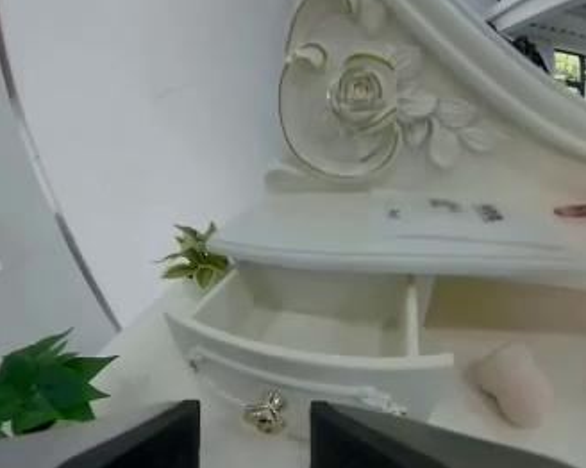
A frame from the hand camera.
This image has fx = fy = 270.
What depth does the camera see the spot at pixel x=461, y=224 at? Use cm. Approx. 18.9 cm
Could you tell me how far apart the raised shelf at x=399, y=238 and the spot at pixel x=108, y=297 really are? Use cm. Approx. 111.2 cm
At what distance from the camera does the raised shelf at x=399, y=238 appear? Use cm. Approx. 18.1 cm
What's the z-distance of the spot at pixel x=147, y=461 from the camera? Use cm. Approx. 5.2 cm
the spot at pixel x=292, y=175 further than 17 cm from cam Yes
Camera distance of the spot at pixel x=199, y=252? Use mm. Approx. 253 mm
